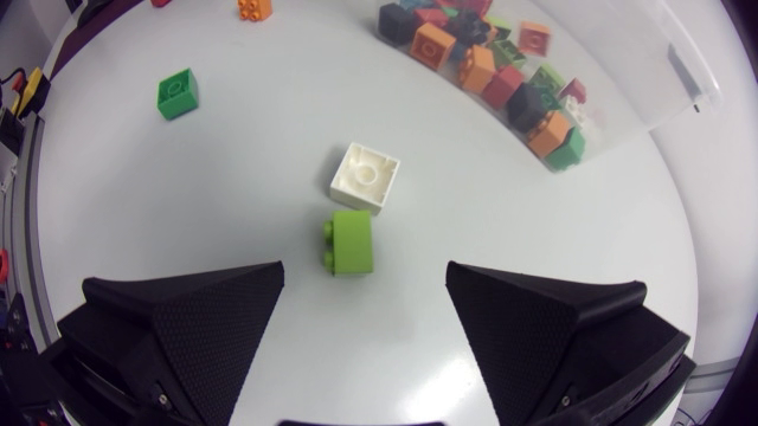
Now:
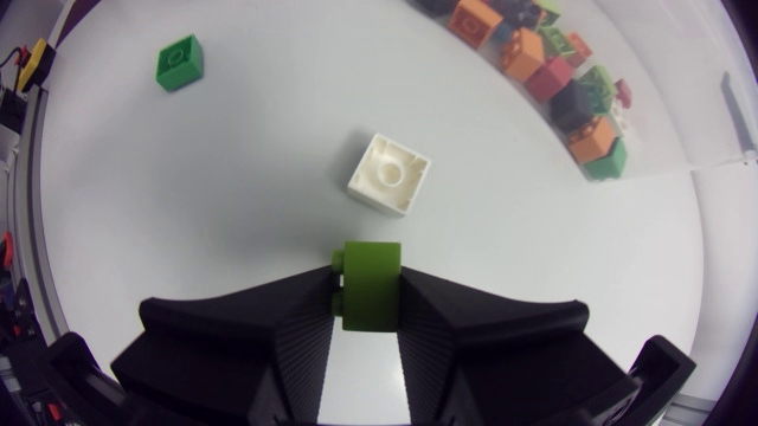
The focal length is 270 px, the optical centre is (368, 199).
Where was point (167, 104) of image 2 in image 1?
[167, 130]
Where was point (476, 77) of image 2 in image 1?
[437, 94]
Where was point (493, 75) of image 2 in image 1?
[452, 91]
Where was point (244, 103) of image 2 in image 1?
[237, 127]
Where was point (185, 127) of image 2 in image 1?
[184, 148]
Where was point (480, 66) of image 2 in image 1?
[440, 85]
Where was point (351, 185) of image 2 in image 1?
[332, 185]
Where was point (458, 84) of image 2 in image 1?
[422, 101]
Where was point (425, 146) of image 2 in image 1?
[396, 153]
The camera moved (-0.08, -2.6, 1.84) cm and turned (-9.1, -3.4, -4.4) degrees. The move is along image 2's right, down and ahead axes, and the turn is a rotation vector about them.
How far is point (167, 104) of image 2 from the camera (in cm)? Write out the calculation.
Match in image 1: (167, 130)
Lens distortion: too large to triangulate
Estimated depth ≈ 15.0 cm
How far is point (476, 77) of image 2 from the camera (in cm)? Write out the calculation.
Match in image 1: (437, 94)
Lens distortion: too large to triangulate
Estimated depth ≈ 17.5 cm
